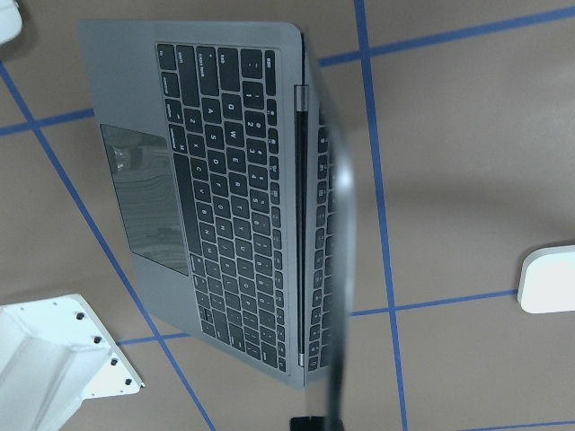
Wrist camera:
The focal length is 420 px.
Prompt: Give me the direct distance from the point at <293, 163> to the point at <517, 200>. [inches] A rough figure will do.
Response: 15

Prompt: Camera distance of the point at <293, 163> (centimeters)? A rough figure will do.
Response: 31

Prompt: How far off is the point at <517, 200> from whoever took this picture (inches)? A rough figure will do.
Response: 21

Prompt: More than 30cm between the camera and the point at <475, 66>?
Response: Yes.

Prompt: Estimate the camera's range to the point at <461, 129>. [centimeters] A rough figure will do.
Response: 49

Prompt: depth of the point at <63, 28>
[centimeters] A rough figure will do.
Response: 44

